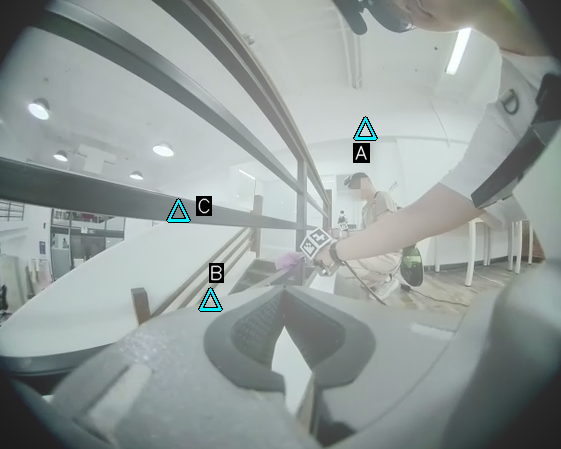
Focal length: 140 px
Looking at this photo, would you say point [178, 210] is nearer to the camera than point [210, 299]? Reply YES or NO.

YES

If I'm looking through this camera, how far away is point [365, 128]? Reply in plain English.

That's 5.9 ft.

